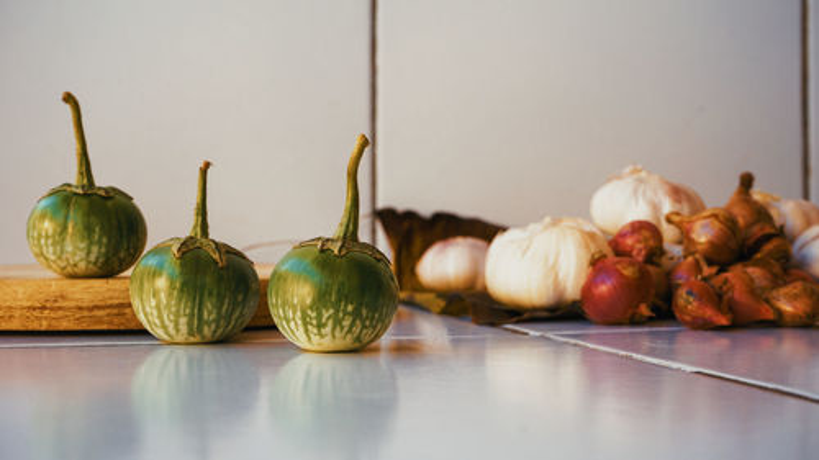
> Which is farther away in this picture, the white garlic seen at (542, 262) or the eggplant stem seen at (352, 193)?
The white garlic
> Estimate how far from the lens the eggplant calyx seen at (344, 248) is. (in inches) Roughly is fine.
17 in
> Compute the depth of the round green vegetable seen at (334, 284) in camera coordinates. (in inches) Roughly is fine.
17 in
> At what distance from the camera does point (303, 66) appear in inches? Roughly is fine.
30 in
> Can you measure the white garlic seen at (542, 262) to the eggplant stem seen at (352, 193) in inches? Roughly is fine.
6 in
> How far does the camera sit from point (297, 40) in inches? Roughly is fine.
30 in
